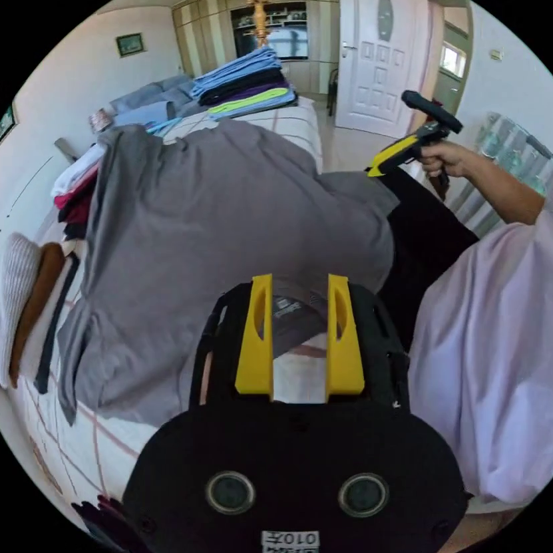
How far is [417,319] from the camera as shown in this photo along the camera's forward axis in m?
0.227

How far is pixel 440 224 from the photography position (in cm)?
29.5

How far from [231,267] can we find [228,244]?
4.5 centimetres

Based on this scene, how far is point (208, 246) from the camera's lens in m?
0.293

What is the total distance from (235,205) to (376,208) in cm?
26.7

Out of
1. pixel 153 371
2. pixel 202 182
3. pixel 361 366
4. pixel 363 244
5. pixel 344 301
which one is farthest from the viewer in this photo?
pixel 202 182

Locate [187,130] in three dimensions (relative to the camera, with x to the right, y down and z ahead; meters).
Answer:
(-0.439, -0.695, 0.678)

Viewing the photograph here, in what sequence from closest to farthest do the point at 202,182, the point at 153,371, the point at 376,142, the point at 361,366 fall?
the point at 361,366 → the point at 153,371 → the point at 202,182 → the point at 376,142

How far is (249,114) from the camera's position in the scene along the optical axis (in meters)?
0.645

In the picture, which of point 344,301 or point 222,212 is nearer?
point 344,301

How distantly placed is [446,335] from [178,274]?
1.277 feet

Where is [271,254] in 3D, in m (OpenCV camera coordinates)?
(-0.007, -0.033, 0.277)

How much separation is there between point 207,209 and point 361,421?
377 mm

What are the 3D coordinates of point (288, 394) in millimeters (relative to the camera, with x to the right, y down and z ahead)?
(12, 139, 194)

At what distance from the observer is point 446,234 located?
0.930 ft

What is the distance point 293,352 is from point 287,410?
17.9cm

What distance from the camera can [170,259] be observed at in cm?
29.3

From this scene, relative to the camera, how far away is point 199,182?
1.280 ft

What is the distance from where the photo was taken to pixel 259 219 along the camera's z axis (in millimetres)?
309

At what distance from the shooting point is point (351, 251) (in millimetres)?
278

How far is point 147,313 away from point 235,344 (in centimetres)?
25.0

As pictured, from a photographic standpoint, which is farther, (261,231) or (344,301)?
(261,231)
